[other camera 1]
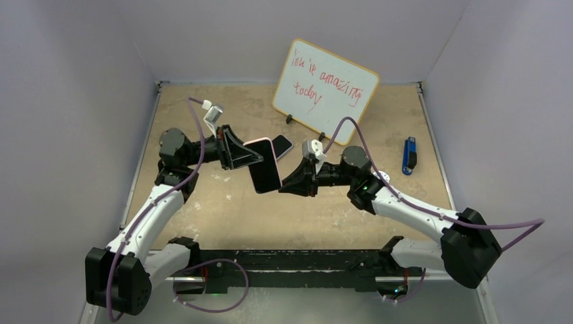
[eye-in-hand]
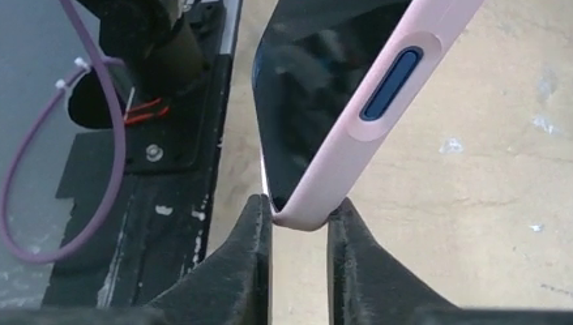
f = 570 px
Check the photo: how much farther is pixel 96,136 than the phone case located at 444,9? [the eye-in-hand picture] Around 38.8 cm
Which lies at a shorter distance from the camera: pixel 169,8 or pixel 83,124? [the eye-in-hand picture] Pixel 169,8
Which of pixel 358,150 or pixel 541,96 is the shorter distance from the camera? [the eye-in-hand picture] Pixel 358,150
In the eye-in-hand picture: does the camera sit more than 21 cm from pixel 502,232 Yes
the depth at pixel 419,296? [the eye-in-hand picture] Around 8.2 cm
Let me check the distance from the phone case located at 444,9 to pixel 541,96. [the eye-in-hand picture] Around 36.8 cm
